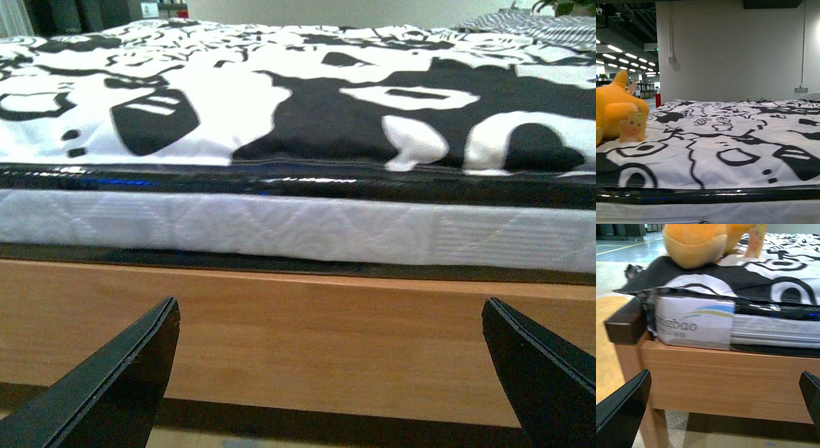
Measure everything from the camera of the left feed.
What is the distance between the camera and the mattress seen at (298, 229)? 26.4 centimeters
Tell me the distance from the viewpoint to the point at (374, 144). 25.3 centimeters
Work out how far the point at (39, 265) is from the camera's viewpoint. 28.4 centimeters
What is the direct line distance between the point at (59, 109) and the mattress seen at (298, 229)? 21.5 centimeters
Tell me the distance from the viewpoint to the point at (229, 164). 26.1 centimeters
